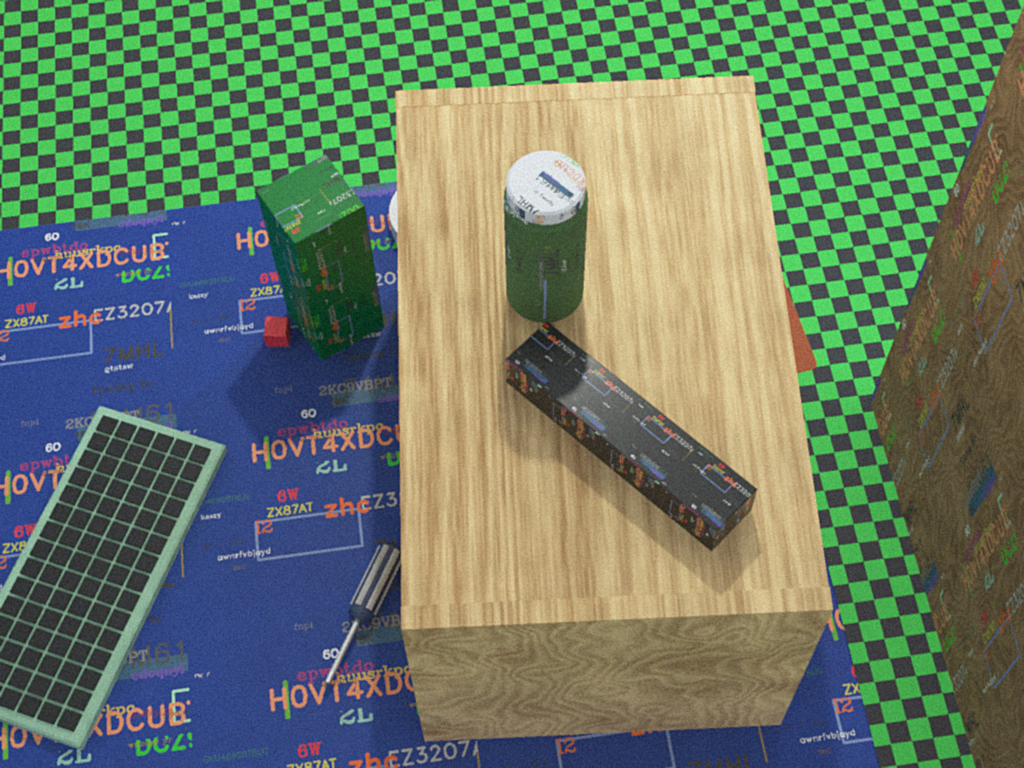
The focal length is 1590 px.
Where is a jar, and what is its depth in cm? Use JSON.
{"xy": [545, 236], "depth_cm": 112.7}
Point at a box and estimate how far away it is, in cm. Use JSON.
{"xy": [630, 435], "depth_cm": 114.8}
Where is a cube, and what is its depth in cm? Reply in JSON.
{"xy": [277, 331], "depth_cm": 153.1}
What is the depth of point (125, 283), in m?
1.58
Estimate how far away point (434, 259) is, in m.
1.27
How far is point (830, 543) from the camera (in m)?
2.17
